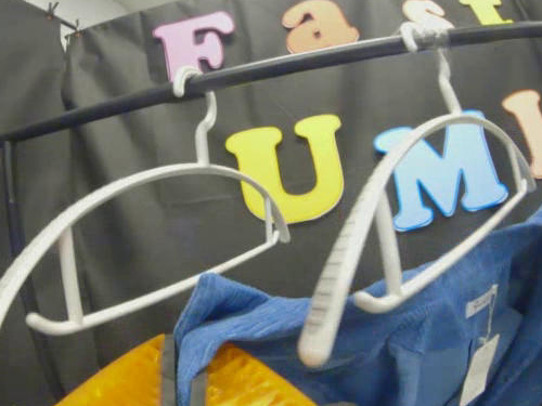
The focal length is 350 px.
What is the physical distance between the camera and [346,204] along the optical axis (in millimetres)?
905

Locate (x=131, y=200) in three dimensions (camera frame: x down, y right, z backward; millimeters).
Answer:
(0, -398, -939)

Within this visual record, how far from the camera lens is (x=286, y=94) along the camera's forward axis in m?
0.982

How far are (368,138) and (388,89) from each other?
0.195 m

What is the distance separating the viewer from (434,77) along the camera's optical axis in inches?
37.65

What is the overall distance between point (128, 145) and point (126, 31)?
0.514 m

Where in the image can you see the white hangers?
(139, 247)

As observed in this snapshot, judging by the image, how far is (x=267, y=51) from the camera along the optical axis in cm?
100.3

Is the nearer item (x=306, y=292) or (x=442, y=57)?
(x=442, y=57)

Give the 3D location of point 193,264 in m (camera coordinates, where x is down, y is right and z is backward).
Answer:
(0.193, -0.201, -0.908)

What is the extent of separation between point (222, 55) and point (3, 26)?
30.36 inches

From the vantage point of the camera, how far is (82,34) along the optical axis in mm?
1033

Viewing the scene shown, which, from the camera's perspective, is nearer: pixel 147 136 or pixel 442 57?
pixel 442 57

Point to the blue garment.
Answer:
[410, 344]

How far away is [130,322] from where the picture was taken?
0.900 m

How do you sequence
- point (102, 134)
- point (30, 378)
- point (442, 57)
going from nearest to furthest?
point (442, 57) → point (30, 378) → point (102, 134)

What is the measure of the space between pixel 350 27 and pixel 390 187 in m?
0.595

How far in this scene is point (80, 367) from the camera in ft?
2.762

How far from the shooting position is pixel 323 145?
3.043 feet
